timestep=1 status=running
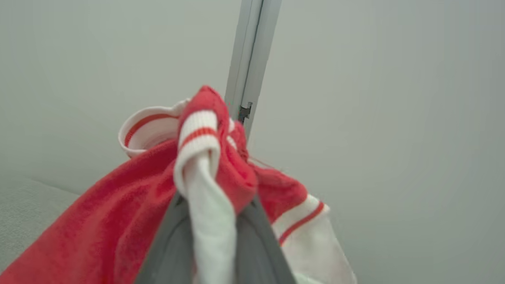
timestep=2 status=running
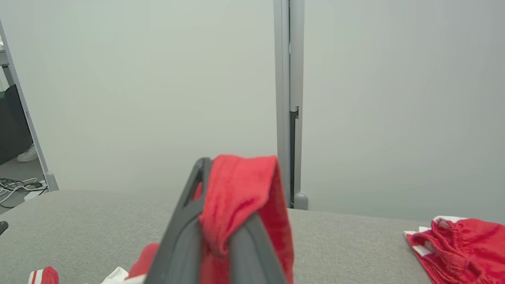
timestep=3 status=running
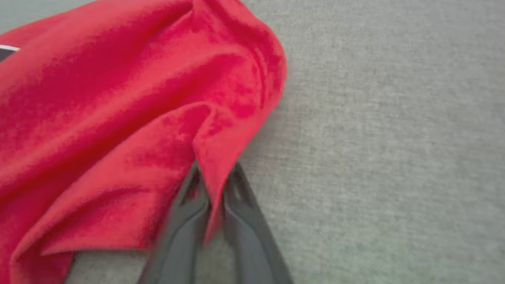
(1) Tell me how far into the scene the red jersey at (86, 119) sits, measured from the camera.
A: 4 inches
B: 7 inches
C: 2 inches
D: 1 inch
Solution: A
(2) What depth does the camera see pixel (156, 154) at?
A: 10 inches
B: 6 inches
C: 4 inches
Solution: C
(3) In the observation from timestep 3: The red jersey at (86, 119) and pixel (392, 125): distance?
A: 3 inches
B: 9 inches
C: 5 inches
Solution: C
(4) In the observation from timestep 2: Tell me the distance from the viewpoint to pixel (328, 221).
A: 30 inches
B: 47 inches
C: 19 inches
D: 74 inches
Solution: C
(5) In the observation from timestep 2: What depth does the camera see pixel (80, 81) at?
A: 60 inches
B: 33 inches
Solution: B
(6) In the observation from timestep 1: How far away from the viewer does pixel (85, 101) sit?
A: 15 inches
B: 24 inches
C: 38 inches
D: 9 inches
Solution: B
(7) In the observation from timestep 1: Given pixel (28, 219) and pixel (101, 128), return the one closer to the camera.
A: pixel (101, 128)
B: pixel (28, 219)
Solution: B
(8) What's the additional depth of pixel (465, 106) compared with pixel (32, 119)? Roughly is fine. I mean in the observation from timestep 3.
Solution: 1 inch
